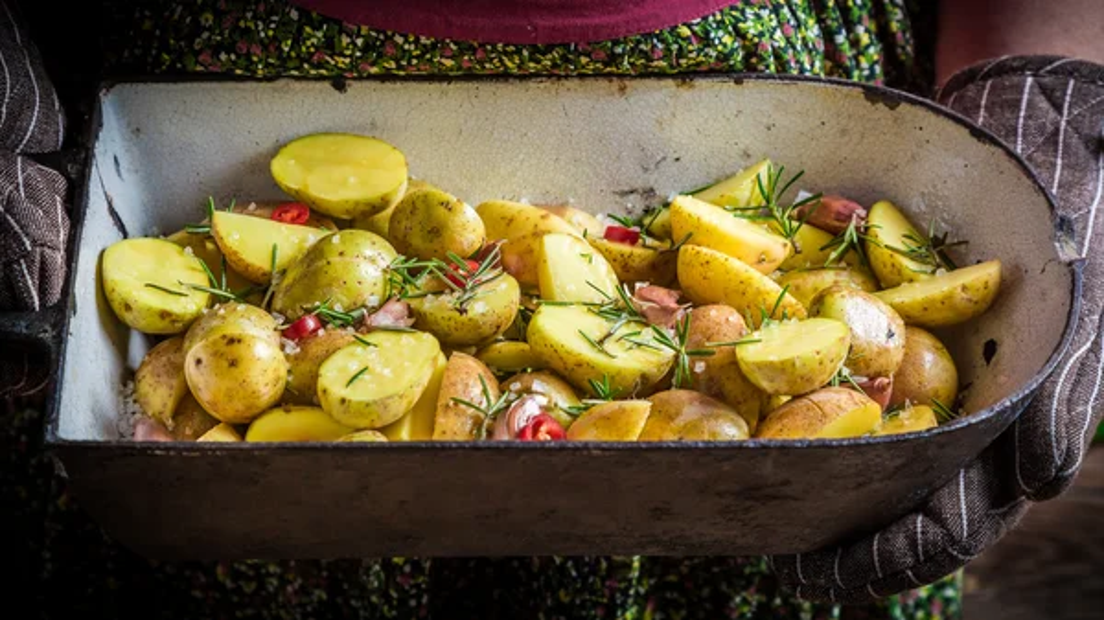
* **the whole baby potato at pixel 337,275 to the roasted potato at pixel 597,350 straight line:** 4.2in.
* **true length of the roasted potato at pixel 597,350:** 2.1in.
* **length estimate for the whole baby potato at pixel 337,275:** 2.0in.
* **the whole baby potato at pixel 337,275 camera depth:** 27.5in.
